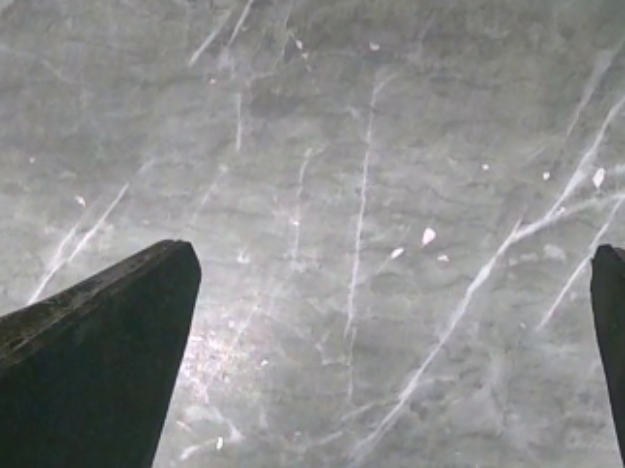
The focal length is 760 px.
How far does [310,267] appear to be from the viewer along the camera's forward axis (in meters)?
0.286

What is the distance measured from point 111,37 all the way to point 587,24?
0.170 m

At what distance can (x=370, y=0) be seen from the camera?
26.4cm

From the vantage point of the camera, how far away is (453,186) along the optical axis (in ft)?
0.904

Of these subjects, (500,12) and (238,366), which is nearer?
(500,12)

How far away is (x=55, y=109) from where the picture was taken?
0.923ft

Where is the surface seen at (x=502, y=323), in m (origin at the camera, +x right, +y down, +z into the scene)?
(0.072, 0.034, 0.285)

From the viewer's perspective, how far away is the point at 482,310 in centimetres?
28.4

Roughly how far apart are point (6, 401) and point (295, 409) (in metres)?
0.217

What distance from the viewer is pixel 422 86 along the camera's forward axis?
0.882 feet

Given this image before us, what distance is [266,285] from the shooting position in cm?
28.8

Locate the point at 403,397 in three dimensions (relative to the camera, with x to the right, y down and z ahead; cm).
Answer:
(3.5, 6.2, 29.3)

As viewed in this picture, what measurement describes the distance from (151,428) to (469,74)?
0.179 metres

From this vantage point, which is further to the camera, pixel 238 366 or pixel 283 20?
pixel 238 366

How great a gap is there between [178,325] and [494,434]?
0.184 metres

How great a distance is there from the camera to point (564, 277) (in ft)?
0.916

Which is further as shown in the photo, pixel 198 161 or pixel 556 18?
pixel 198 161

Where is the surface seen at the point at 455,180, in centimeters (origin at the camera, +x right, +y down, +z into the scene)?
(5.3, -2.0, 27.5)

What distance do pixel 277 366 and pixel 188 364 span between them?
0.108ft

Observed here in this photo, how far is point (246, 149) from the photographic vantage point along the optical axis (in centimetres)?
27.9

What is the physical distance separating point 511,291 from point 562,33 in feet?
0.320
